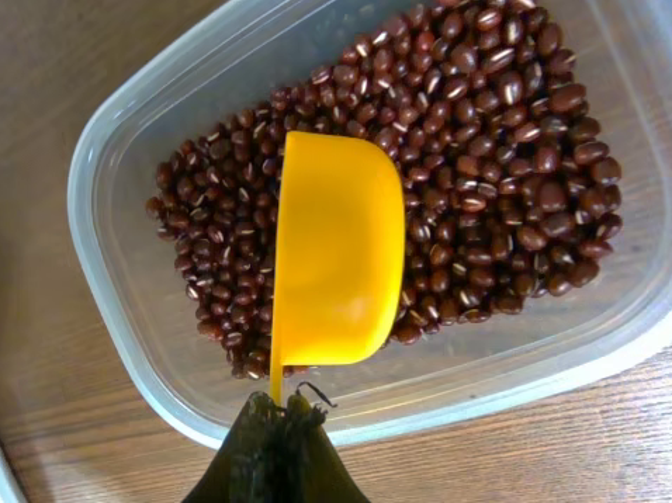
The breadth of the yellow scoop at (340,219) is about 0.030 meters.
